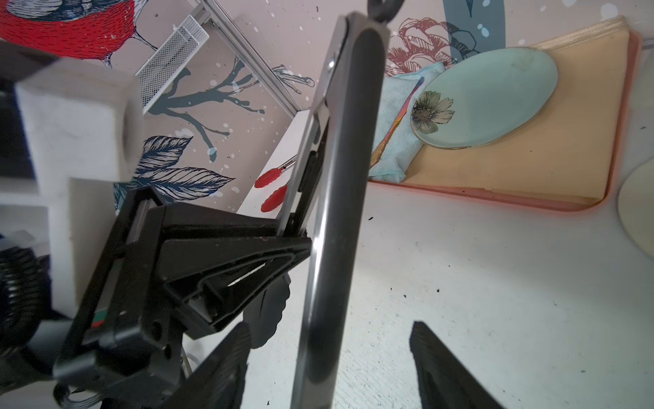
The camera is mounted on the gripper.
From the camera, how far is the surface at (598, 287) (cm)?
21.5
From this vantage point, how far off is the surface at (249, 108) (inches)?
29.9
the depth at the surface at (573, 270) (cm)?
23.0
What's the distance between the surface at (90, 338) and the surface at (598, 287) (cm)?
36.7
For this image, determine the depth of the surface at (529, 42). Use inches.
14.8
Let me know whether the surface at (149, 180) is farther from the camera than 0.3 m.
Yes
